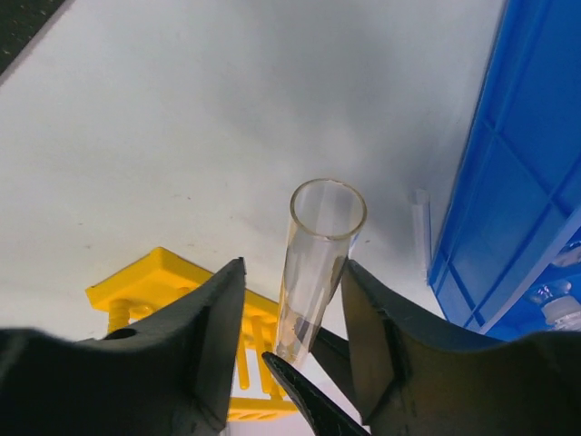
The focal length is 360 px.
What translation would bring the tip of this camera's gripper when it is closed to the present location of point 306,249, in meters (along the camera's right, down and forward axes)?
(0.005, -0.007, -0.034)

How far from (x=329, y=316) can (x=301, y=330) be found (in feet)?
1.010

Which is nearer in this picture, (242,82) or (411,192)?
(242,82)

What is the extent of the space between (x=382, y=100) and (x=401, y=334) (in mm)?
157

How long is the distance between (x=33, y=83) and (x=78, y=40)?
0.029m

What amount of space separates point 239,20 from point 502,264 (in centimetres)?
20.6

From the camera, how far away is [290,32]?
154 mm

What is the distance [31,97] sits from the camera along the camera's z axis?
15.1 centimetres

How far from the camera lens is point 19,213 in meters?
0.201

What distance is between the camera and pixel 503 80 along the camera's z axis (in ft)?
0.569

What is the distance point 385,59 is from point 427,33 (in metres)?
0.022

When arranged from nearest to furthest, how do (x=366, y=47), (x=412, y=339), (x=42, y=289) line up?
1. (x=412, y=339)
2. (x=366, y=47)
3. (x=42, y=289)

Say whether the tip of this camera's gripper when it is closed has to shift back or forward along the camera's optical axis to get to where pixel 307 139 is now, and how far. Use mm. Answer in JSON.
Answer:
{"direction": "forward", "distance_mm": 56}

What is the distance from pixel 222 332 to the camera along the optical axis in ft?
0.312

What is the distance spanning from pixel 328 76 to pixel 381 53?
28mm

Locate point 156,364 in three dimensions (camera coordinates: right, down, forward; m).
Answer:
(-0.020, 0.021, 0.051)

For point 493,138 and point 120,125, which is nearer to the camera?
point 120,125

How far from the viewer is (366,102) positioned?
193mm

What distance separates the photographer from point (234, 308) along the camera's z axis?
0.374 feet

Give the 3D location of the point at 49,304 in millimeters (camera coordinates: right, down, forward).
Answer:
(-198, 68, 284)

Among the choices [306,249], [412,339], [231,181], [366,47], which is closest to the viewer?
[412,339]

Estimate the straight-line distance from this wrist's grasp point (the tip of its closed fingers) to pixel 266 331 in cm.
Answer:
23.0

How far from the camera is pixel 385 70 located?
0.179 metres

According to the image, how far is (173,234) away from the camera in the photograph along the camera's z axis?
0.248 m

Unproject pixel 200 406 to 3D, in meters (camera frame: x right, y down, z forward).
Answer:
(-0.020, 0.039, 0.073)

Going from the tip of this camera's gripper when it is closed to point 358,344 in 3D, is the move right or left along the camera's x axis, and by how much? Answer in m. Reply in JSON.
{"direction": "right", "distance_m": 0.018}

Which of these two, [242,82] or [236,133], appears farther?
[236,133]
